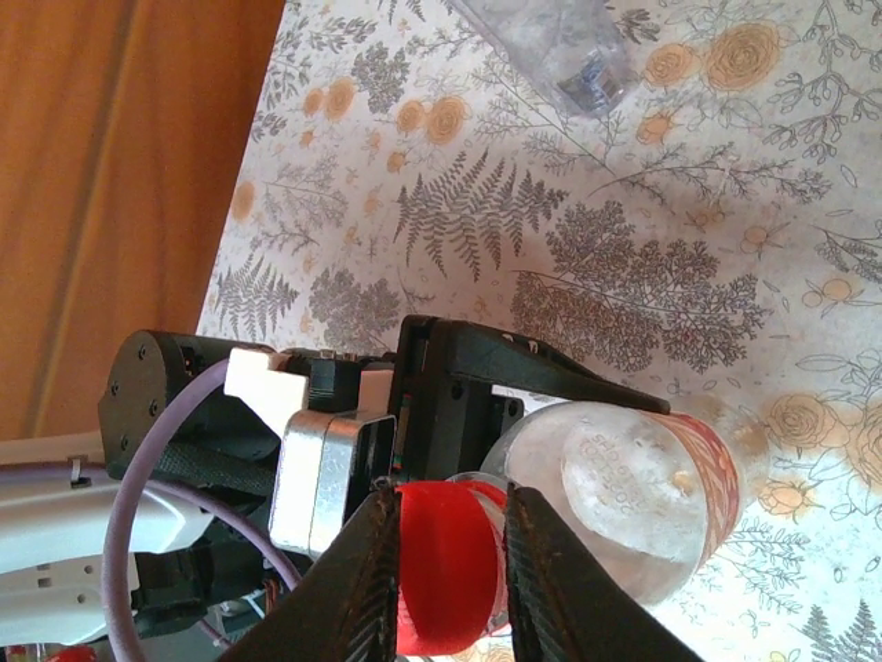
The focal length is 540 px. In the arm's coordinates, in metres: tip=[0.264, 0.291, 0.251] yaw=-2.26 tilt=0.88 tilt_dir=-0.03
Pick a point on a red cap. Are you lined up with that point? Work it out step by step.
Red cap: at (448, 541)
Going straight down, the gripper lands at: (473, 511)
Gap right in the image ≈ -0.003 m
Gap up in the image ≈ -0.005 m
Image right, in the arm's axes = (cos(yaw), sin(yaw)) = (cos(-2.26), sin(-2.26)) = (-0.636, -0.772)
Image up, in the arm's axes = (-sin(yaw), cos(yaw)) = (0.772, -0.636)
Move = gap right * image right + gap up * image up = -0.003 * (-0.636, -0.772) + (-0.005) * (0.772, -0.636) = (-0.002, 0.005) m
Target = tip + move = (0.264, 0.291) + (-0.002, 0.005) = (0.262, 0.296) m
Distance to move = sqrt((-0.002)^2 + 0.005^2) = 0.005 m
Lined up (within 0.02 m)? 0.005 < 0.02, so yes
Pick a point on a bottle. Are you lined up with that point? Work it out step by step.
Bottle: at (565, 44)
Going straight down, the gripper lands at: (473, 511)
Gap right in the image ≈ -0.039 m (measured parallel to the ground, though from here the point appears right of the landing spot)
Gap up in the image ≈ 0.218 m
Image right, in the arm's axes = (cos(yaw), sin(yaw)) = (cos(-2.26), sin(-2.26)) = (-0.636, -0.772)
Image up, in the arm's axes = (-sin(yaw), cos(yaw)) = (0.772, -0.636)
Move = gap right * image right + gap up * image up = -0.039 * (-0.636, -0.772) + 0.218 * (0.772, -0.636) = (0.193, -0.109) m
Target = tip + move = (0.264, 0.291) + (0.193, -0.109) = (0.457, 0.182) m
Distance to move = sqrt(0.193^2 + (-0.109)^2) = 0.222 m
Lined up (within 0.02 m)? 0.222 >= 0.02, so no
